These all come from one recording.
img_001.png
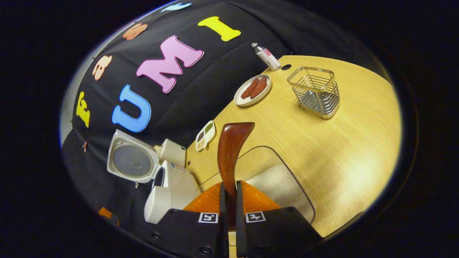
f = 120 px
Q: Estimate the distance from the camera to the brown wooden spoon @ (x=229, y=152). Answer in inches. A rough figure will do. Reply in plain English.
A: Relative to the camera, the brown wooden spoon @ (x=229, y=152) sits at a depth of 4 inches.
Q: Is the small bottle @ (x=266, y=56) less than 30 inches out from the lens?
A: yep
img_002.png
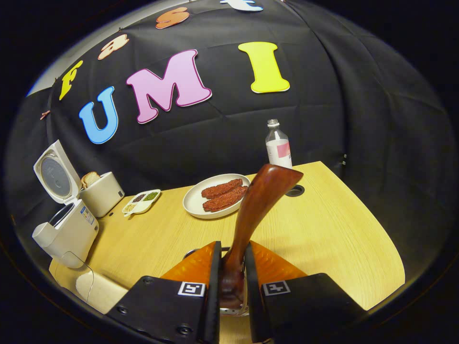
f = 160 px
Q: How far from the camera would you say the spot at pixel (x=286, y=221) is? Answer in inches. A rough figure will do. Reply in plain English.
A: From the viewpoint of this photo, the spot at pixel (x=286, y=221) is 11 inches away.
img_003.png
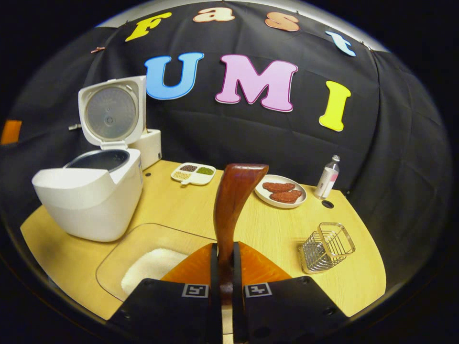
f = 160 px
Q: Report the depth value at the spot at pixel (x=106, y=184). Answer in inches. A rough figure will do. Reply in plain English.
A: The depth of the spot at pixel (x=106, y=184) is 8 inches.
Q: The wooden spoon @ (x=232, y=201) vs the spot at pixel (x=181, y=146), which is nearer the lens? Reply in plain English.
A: Weighing the wooden spoon @ (x=232, y=201) against the spot at pixel (x=181, y=146) for camera distance, the nearer is the wooden spoon @ (x=232, y=201).
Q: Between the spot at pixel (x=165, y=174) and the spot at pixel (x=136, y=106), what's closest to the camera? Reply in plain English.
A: For the spot at pixel (x=165, y=174) versus the spot at pixel (x=136, y=106), closer to the camera is the spot at pixel (x=136, y=106).
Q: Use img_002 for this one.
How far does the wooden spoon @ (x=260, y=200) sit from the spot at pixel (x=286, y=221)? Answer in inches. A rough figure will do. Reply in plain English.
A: The segment joining the spot at pixel (x=286, y=221) and the wooden spoon @ (x=260, y=200) has a length of 9 inches.
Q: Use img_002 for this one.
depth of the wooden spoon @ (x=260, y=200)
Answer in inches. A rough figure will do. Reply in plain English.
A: In camera coordinates, the wooden spoon @ (x=260, y=200) has a depth of 4 inches.
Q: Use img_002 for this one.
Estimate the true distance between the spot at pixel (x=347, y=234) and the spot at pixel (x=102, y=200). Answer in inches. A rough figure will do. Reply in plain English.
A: The real-world distance between the spot at pixel (x=347, y=234) and the spot at pixel (x=102, y=200) is approximately 33 inches.
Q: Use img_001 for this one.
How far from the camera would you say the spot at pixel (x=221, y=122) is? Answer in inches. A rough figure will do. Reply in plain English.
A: From where the picture was taken, the spot at pixel (x=221, y=122) is about 22 inches away.
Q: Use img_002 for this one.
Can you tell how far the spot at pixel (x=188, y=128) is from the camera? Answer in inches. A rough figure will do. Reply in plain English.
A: Measured from the camera, the spot at pixel (x=188, y=128) is 23 inches away.
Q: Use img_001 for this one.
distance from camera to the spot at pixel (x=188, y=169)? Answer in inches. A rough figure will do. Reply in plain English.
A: The spot at pixel (x=188, y=169) is at a depth of 21 inches.
